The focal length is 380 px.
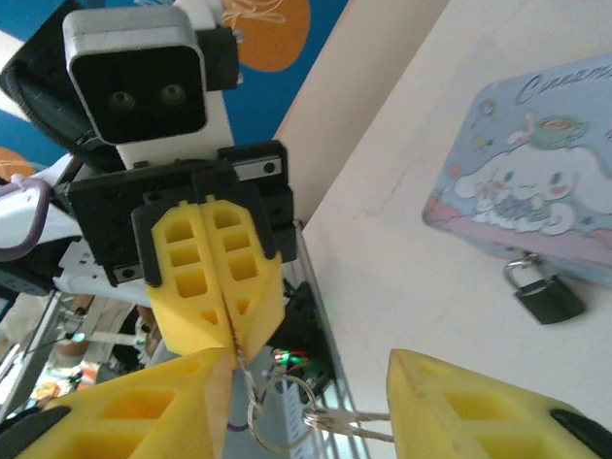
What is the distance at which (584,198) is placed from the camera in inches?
8.07

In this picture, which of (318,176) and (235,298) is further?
(318,176)

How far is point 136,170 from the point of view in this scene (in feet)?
0.538

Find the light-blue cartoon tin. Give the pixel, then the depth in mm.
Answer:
(539, 182), 234 mm

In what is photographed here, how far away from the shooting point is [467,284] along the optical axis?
348 millimetres

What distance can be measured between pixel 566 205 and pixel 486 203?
5.8cm

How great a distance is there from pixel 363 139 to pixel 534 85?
42.6cm

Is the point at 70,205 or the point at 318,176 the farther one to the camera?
the point at 318,176

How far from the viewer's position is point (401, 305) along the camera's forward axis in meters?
0.416

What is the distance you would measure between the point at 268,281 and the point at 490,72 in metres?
0.433

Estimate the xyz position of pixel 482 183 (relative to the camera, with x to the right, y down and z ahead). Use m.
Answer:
(0.128, -0.033, 0.276)

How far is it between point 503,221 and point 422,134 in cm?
30.2

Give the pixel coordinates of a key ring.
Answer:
(278,415)

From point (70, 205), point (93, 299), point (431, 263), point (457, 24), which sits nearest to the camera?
point (70, 205)

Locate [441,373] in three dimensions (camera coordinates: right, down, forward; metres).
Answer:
(0.028, 0.029, 0.077)

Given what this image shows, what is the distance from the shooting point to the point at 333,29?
66.3 centimetres

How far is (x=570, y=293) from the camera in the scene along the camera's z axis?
25.2 centimetres

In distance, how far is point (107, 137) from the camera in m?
0.144

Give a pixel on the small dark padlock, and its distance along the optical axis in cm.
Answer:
(544, 293), 25.4 cm

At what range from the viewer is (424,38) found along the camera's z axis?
69.0 cm
